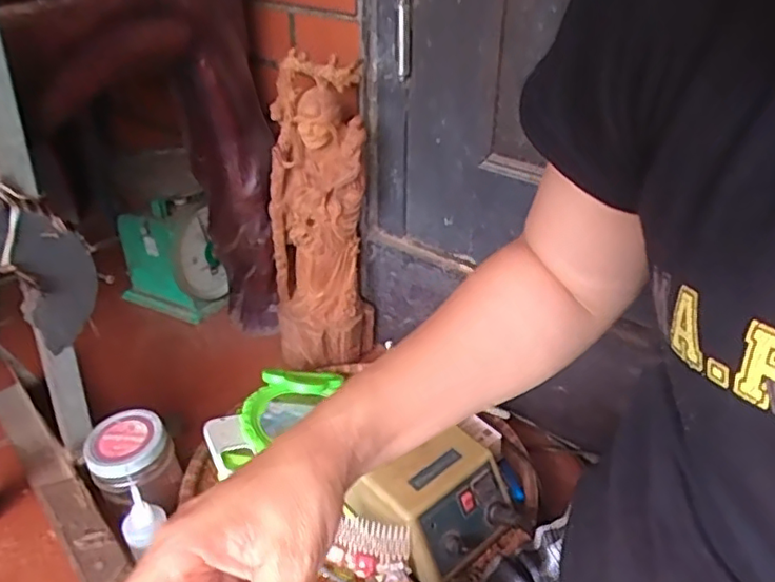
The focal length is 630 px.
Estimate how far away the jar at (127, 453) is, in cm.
60.2
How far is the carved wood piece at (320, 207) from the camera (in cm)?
71.6
